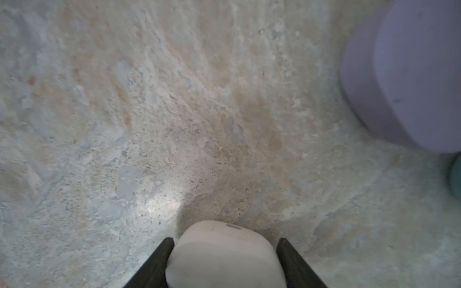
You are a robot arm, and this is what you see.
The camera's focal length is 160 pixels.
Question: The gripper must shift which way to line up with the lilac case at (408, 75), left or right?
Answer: right

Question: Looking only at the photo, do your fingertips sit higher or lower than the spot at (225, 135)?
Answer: lower

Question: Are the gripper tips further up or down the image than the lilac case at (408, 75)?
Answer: down

